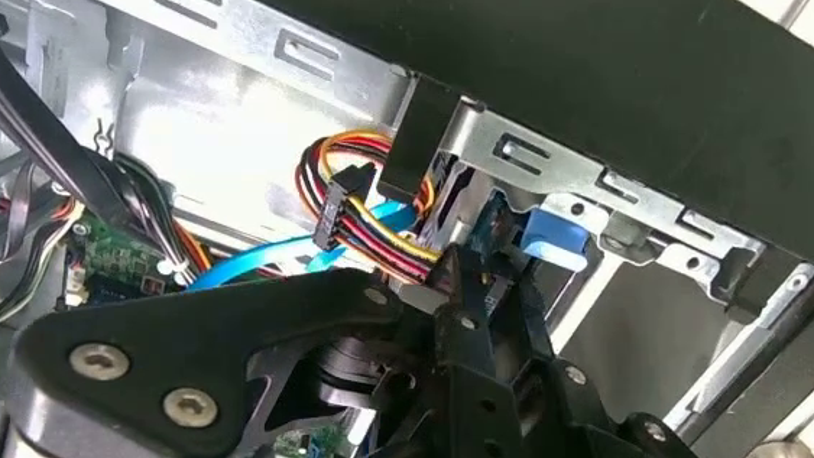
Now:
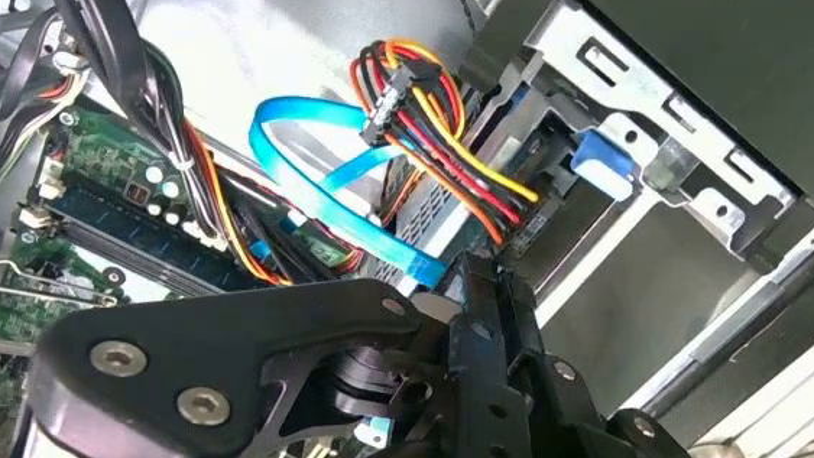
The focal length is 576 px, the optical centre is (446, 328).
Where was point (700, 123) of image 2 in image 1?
[641, 192]
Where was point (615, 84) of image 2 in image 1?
[540, 172]
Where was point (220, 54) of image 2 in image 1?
[207, 143]
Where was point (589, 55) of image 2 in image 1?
[506, 150]
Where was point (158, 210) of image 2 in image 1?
hidden
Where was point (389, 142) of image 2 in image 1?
[340, 242]
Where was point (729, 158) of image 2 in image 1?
[681, 219]
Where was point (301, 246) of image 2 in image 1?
hidden
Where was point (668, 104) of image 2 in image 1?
[602, 180]
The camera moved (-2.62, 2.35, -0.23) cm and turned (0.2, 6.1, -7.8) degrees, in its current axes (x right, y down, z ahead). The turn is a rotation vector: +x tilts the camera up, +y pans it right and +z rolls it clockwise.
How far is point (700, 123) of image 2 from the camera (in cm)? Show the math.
In image 1: (641, 192)
Lens distortion: small
Without the rotation = (641, 192) rotated by (-0.2, -6.1, 7.8) degrees = (591, 221)
Shift in x = 591 - 700 = -109 px
Pixels from centre = 591 - 446 = 145 px
Depth = (focal length * move right - pixels from centre * move ahead) / shift = (576 * (-2.62) - 145 * (-0.23)) / (-109) = (-1509.12 - (-33.35)) / (-109) = -1475.77 / (-109) = 13.5 cm
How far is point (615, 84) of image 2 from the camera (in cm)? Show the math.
In image 1: (540, 172)
Lens distortion: small
Without the rotation = (540, 172) rotated by (-0.2, -6.1, 7.8) degrees = (498, 186)
Shift in x = 498 - 615 = -117 px
Pixels from centre = 498 - 446 = 52 px
Depth = (focal length * move right - pixels from centre * move ahead) / shift = (576 * (-2.62) - 52 * (-0.23)) / (-117) = (-1509.12 - (-11.96)) / (-117) = -1497.16 / (-117) = 12.8 cm
